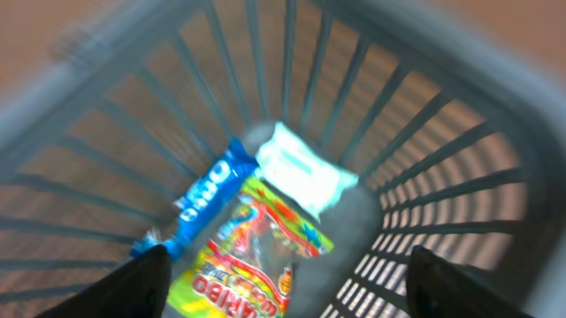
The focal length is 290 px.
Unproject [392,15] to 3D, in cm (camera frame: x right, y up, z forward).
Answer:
(7.2, 9.7, 19.1)

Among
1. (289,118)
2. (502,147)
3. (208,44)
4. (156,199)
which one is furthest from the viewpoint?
(289,118)

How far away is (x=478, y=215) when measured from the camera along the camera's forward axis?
207 mm

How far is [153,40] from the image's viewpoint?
221mm

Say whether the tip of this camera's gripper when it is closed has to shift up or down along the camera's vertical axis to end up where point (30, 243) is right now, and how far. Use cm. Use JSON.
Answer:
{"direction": "down", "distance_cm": 3.7}

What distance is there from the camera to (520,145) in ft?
0.580

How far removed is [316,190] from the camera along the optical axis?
37.8cm

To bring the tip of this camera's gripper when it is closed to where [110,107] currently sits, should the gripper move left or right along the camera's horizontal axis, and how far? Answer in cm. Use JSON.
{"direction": "left", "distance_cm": 13.7}

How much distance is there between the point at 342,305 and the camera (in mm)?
327

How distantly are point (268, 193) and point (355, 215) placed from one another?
12.3 centimetres

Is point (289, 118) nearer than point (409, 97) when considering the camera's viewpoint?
No

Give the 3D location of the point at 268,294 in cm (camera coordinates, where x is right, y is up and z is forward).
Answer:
(-2.0, -16.3, 34.7)

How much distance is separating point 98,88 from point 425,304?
0.236 m

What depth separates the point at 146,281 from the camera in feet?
0.259

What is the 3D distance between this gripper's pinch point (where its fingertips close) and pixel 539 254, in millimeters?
133

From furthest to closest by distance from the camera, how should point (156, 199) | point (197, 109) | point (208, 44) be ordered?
point (156, 199), point (197, 109), point (208, 44)

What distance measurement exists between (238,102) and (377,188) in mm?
210

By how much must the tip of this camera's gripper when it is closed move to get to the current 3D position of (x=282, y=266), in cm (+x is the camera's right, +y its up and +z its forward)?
(-0.2, -10.1, 26.7)

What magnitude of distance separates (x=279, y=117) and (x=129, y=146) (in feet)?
0.710

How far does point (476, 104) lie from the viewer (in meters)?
0.192

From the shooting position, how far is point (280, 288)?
0.352m

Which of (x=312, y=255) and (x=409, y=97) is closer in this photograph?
(x=409, y=97)

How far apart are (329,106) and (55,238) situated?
29.8cm

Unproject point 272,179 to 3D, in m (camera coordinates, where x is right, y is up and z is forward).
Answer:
(-0.016, -0.027, 0.393)

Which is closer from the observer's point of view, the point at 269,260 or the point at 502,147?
the point at 502,147

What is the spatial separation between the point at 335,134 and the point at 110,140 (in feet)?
0.796

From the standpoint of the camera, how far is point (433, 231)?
256mm
